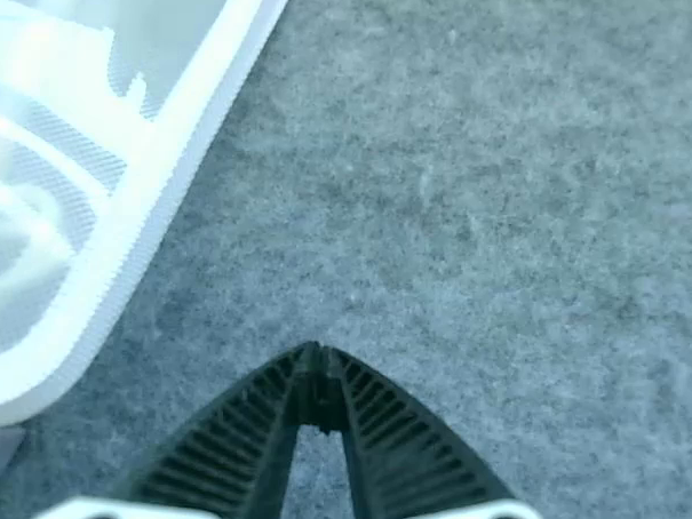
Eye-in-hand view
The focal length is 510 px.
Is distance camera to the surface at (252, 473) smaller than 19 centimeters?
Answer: Yes
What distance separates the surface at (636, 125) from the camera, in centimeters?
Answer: 17.7
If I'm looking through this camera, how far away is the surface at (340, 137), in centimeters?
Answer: 17.8
